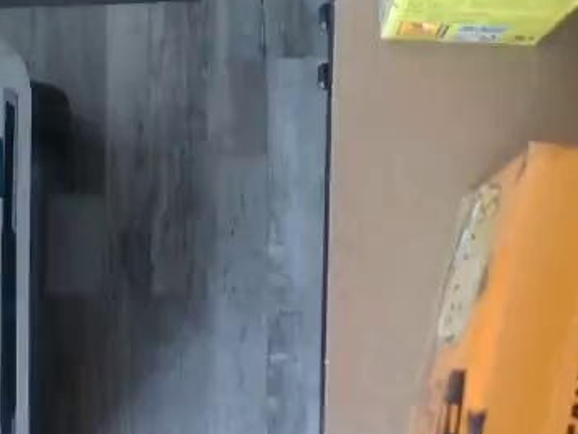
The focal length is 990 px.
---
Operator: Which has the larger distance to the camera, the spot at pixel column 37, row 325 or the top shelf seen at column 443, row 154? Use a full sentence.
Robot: Given the spot at pixel column 37, row 325 and the top shelf seen at column 443, row 154, the farther one from the lens is the spot at pixel column 37, row 325.
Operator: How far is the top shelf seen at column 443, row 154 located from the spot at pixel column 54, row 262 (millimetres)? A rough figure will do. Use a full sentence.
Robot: The top shelf seen at column 443, row 154 and the spot at pixel column 54, row 262 are 813 millimeters apart.
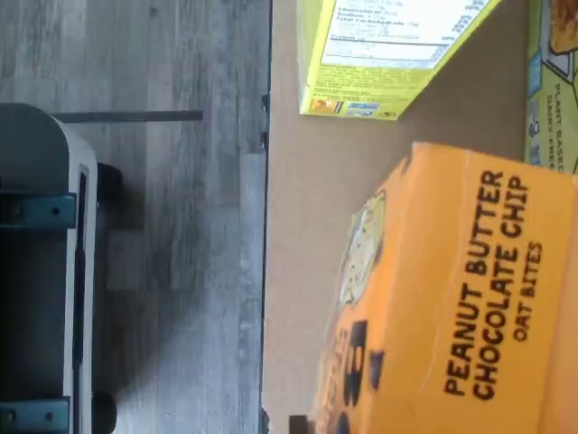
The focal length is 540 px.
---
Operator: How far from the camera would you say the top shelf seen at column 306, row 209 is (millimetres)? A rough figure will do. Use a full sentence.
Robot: The z-distance from the camera to the top shelf seen at column 306, row 209 is 265 millimeters.
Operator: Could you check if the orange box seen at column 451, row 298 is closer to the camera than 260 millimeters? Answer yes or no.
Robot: yes
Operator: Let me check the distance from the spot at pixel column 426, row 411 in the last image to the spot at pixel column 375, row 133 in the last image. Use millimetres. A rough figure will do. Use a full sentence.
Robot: The spot at pixel column 426, row 411 in the last image and the spot at pixel column 375, row 133 in the last image sit about 178 millimeters from each other.
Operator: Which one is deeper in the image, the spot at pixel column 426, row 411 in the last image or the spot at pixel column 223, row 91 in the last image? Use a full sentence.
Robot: As for the spot at pixel column 223, row 91 in the last image and the spot at pixel column 426, row 411 in the last image, the farther away is the spot at pixel column 223, row 91 in the last image.
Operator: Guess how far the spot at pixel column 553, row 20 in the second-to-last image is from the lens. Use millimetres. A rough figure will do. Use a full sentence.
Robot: The distance from the camera to the spot at pixel column 553, row 20 in the second-to-last image is 279 millimeters.
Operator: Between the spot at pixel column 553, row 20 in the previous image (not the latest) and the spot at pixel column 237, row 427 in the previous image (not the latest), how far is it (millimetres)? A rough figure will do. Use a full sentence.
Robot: Going straight from the spot at pixel column 237, row 427 in the previous image (not the latest) to the spot at pixel column 553, row 20 in the previous image (not the latest) covers 819 millimeters.
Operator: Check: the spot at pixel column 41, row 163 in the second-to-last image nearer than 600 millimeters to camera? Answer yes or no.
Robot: no
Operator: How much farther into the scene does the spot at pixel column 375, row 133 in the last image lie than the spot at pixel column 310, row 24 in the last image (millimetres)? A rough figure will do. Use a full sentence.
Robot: Measured from the camera, the spot at pixel column 375, row 133 in the last image sits behind the spot at pixel column 310, row 24 in the last image by 72 millimeters.
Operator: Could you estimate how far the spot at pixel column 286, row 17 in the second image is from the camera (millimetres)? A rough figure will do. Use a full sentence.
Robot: The estimated depth of the spot at pixel column 286, row 17 in the second image from the camera is 272 millimeters.
